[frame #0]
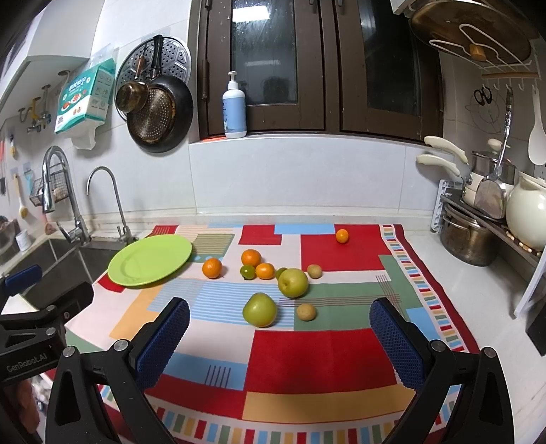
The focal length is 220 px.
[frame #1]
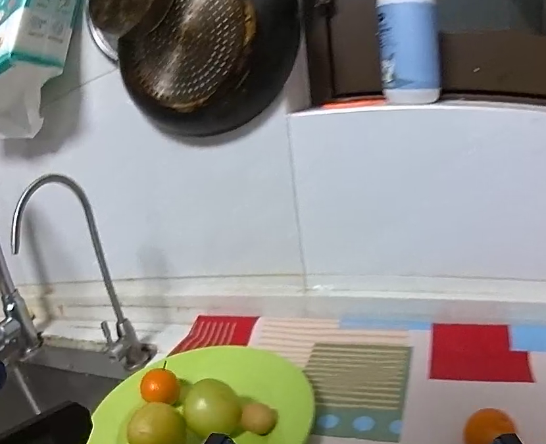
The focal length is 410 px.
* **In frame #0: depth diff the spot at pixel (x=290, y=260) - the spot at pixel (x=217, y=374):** 9.3 in
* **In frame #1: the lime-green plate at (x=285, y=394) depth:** 13.0 in
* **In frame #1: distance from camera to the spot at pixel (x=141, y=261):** 22.1 in
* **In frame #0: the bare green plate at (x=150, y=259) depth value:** 17.9 in
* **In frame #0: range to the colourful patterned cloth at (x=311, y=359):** 9.3 in
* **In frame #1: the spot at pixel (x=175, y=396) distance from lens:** 13.7 in
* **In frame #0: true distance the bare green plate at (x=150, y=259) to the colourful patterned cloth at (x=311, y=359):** 16.3 in
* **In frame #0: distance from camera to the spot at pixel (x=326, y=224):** 22.4 in
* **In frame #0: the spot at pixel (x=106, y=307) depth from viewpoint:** 12.0 in
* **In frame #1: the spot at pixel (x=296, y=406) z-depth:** 12.2 in
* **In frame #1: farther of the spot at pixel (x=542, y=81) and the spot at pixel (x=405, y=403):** the spot at pixel (x=542, y=81)
